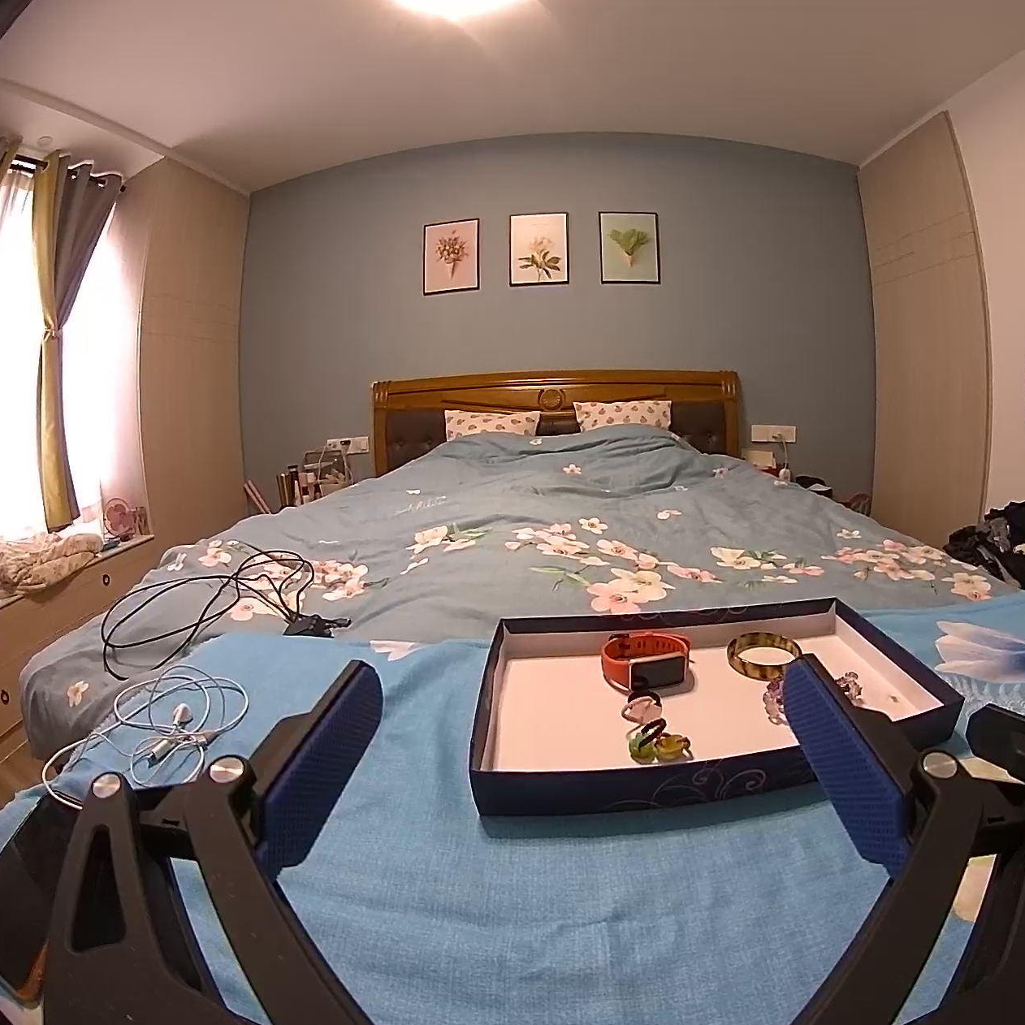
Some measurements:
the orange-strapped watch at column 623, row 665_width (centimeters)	6.1
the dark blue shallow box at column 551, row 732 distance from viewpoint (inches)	11.6
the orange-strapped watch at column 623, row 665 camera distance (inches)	13.2
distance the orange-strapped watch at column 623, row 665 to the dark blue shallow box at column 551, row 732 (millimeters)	71
